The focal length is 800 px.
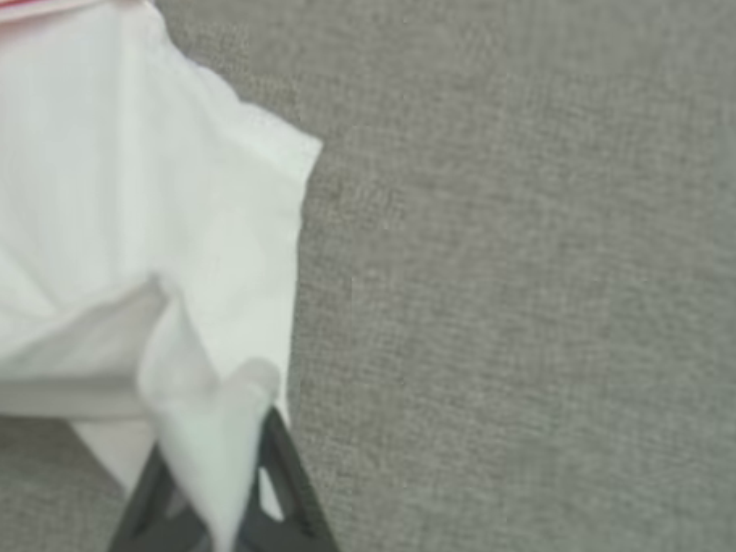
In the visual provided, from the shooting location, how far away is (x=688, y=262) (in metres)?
0.18

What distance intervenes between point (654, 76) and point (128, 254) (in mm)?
127

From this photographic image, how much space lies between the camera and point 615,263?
17.8 cm

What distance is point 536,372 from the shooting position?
16.6cm

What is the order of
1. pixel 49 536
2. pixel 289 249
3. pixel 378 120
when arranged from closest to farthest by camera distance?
pixel 49 536 → pixel 289 249 → pixel 378 120

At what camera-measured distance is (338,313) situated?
0.16 m

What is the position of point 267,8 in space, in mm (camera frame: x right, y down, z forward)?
(-23, -60, 183)

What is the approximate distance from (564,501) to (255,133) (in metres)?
0.09

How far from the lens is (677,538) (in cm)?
16.2

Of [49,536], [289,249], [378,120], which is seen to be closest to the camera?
[49,536]

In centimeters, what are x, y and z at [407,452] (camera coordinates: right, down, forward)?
(0.7, 3.4, 15.5)

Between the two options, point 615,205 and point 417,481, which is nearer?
point 417,481

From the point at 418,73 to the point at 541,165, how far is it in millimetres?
33

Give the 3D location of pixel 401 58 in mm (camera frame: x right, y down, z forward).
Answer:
(7, -48, 185)

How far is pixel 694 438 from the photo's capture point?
0.555 ft

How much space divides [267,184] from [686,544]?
10.6 cm

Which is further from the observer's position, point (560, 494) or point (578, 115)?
point (578, 115)

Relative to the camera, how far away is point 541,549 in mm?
155

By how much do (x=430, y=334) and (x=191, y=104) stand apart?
66 millimetres

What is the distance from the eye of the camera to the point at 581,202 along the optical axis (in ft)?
0.60

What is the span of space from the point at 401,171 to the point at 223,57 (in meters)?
0.05

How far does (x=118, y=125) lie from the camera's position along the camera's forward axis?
149 millimetres

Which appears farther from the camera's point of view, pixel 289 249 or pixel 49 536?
pixel 289 249
